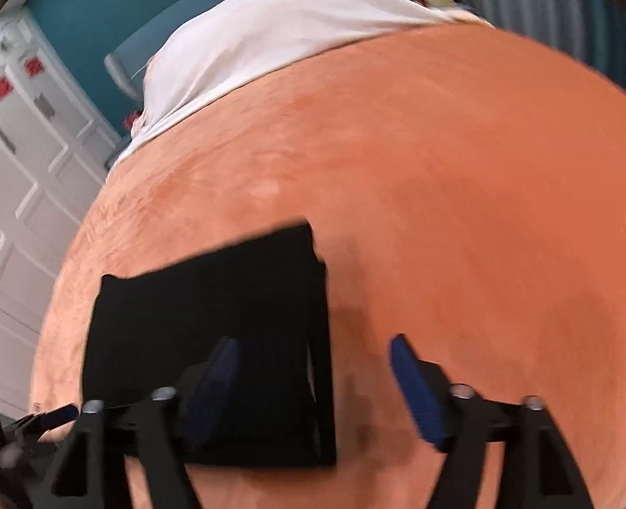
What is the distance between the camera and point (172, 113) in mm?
871

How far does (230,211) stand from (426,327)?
10.36 inches

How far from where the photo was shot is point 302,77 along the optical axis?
0.571 metres

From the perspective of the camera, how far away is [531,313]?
0.137 metres

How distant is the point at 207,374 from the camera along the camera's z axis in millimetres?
83

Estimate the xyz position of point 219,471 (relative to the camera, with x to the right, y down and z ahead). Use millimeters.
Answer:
(-74, 168, 148)

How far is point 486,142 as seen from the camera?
244 millimetres

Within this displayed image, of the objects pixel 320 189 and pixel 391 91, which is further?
pixel 391 91

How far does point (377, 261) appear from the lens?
0.209 metres

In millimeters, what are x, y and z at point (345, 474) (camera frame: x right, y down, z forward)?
(20, 137, 126)

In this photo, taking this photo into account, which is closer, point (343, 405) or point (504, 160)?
point (343, 405)

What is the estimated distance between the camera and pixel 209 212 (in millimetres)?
347

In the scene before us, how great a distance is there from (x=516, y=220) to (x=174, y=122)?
3.371 feet

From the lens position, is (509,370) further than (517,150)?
No

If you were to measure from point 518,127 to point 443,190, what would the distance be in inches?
6.87

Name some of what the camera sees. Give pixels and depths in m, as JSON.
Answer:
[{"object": "white sheet", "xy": [261, 38], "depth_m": 0.717}]

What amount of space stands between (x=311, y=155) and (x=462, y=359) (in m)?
0.289

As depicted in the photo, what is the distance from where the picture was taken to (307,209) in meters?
0.275
